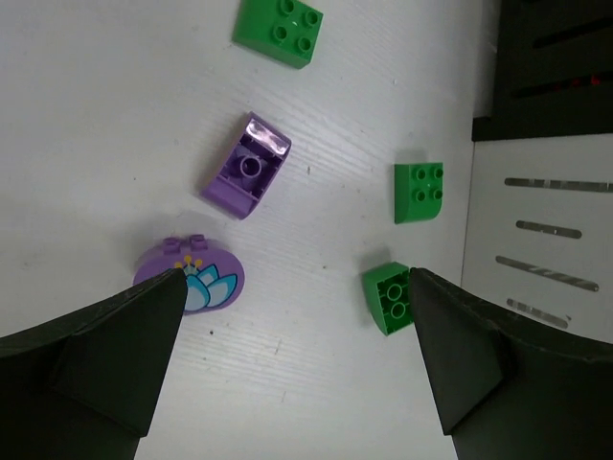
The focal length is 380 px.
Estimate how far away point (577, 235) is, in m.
0.240
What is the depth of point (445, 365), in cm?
11.1
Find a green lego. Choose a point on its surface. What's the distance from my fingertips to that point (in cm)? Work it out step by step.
Where the fingertips would meet: pixel (294, 276), depth: about 14.9 cm
Green lego: pixel (280, 29), depth: about 22.2 cm
Forward = object depth - fingertip depth = 22.2 - 14.9 = 7.3 cm
Right of the fingertips: about -1.1 cm
Down from the fingertips: about -13.9 cm
Straight-line distance = sqrt(forward^2 + right^2 + down^2) = sqrt(7.3^2 + (-1.1)^2 + (-13.9)^2) = 15.7 cm
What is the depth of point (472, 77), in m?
0.304
